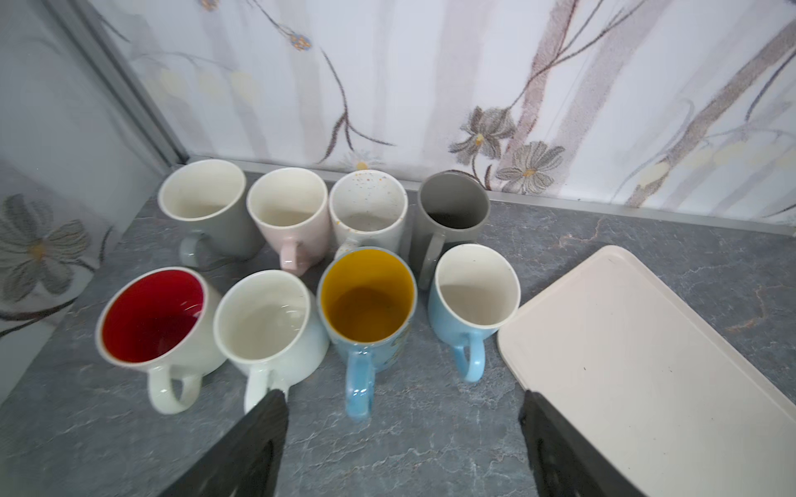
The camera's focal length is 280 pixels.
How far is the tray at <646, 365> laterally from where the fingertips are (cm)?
right by 29.7
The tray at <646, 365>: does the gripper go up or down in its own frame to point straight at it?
down
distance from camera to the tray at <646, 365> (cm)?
34.1
